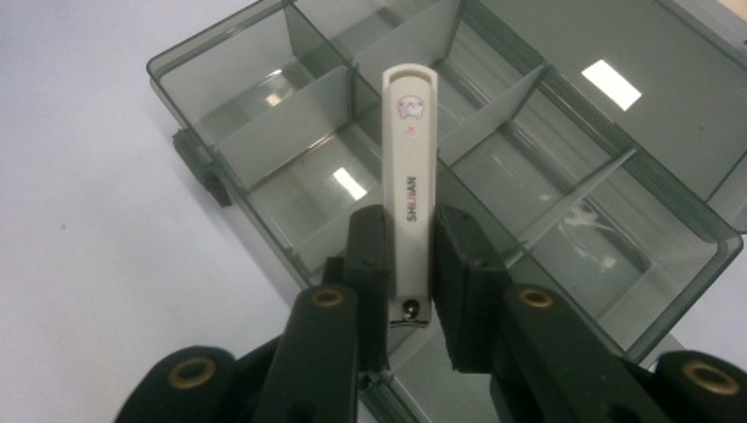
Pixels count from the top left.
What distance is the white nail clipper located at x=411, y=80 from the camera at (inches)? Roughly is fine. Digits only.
3
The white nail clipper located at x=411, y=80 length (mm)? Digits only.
61
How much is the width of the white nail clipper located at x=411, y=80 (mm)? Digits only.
11
